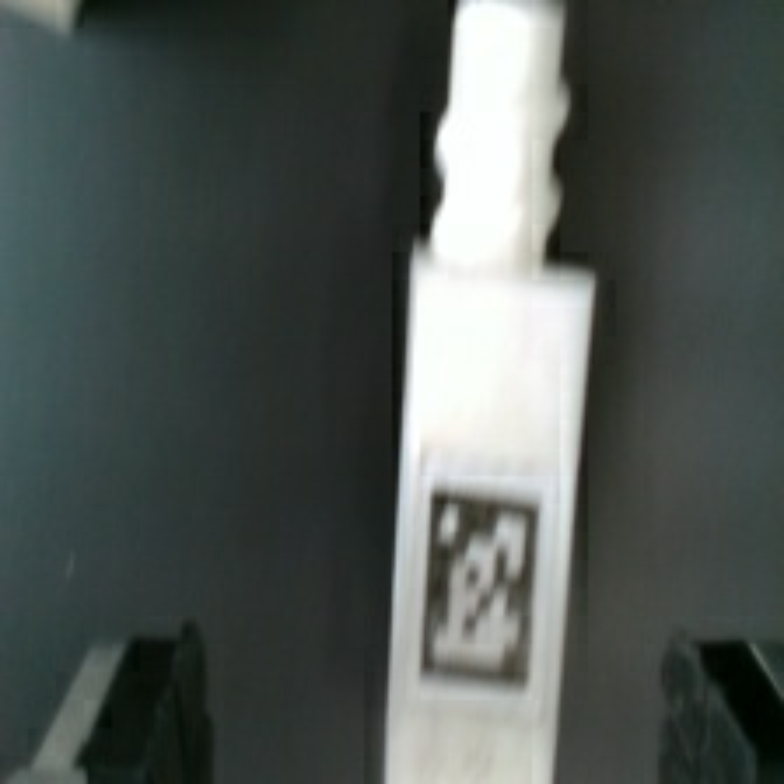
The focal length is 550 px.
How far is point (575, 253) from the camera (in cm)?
12.4
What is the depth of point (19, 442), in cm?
12.7
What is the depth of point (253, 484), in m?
0.128
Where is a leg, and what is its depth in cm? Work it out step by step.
Pixel: (491, 456)
Edges: (408, 389), (583, 399)
Apparent span = √((583 − 408)² + (399 − 389)²) = 175 px
Physical span ≈ 3.1 cm
Depth = focal length × physical span / apparent span = 550 × 3.1 / 175 = 9.7 cm
